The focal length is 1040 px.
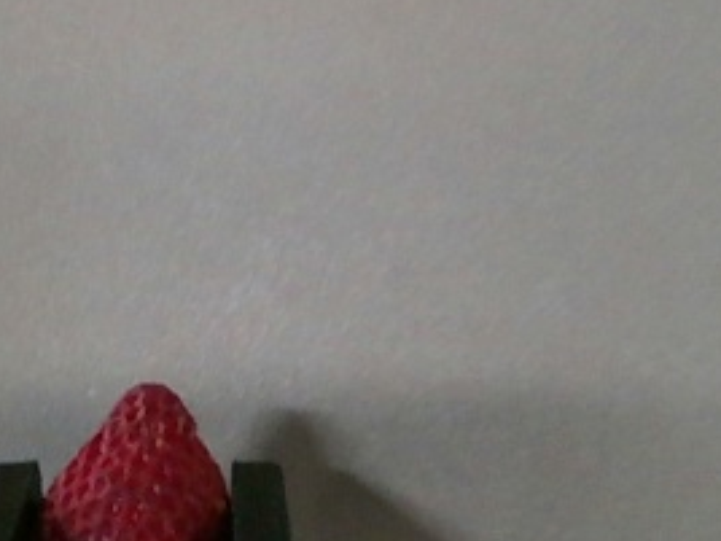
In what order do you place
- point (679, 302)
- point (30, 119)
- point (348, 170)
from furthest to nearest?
point (30, 119) → point (348, 170) → point (679, 302)

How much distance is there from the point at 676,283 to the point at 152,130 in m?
0.10

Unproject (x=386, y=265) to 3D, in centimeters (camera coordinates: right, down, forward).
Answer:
(0.4, -0.1, 17.5)

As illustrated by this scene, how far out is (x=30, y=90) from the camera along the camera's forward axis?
0.672ft

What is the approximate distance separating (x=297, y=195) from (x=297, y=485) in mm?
48

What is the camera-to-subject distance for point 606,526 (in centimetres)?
15.9

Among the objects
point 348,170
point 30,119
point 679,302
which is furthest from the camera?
point 30,119

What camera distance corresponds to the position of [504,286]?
0.17 metres

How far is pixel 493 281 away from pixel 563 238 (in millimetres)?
13

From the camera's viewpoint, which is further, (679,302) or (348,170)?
(348,170)

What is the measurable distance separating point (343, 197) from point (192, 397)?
0.04 m

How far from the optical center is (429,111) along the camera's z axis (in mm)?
176

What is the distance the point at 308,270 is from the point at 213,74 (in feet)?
0.14

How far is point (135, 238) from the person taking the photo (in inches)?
7.56

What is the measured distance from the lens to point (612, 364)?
16.2 centimetres

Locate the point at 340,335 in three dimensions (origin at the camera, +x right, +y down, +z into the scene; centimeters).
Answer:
(-0.4, 1.0, 17.6)

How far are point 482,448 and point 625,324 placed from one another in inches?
1.11

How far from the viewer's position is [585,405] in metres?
0.16

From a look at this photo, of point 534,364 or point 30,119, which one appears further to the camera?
point 30,119

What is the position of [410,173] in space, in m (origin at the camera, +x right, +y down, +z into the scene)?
(0.008, -0.016, 0.175)

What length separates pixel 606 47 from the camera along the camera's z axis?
167 mm

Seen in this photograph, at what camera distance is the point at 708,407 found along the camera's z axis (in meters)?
0.16

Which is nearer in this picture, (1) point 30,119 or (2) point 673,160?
(2) point 673,160
